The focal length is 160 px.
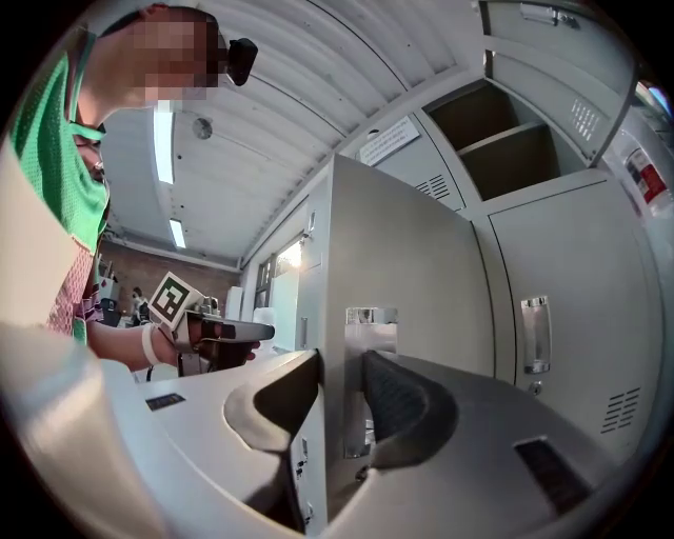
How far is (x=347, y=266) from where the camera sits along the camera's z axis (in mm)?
109

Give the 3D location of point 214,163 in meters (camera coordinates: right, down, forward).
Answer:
(-1.558, -1.341, 1.418)

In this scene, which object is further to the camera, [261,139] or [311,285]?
[261,139]

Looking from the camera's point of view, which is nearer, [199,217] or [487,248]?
[487,248]

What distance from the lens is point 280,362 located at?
80 millimetres

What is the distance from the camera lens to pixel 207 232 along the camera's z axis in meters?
2.770

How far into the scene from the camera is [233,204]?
2.184 metres

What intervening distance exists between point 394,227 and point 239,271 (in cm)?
507.7

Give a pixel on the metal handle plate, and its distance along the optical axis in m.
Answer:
(362, 326), 0.104 m

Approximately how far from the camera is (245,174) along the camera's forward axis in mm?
1679

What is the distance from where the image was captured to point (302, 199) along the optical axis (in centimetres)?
196.9

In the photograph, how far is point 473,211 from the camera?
0.225 meters

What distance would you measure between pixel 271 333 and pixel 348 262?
7.62 inches

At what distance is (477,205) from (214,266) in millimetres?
5085

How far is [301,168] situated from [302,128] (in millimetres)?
515

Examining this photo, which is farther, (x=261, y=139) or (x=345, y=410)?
(x=261, y=139)

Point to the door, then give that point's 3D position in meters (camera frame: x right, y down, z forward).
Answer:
(411,263), at (0.057, -0.007, 0.124)

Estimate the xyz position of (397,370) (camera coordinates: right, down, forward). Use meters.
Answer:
(0.028, 0.048, 0.069)

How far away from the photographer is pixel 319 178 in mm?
1650
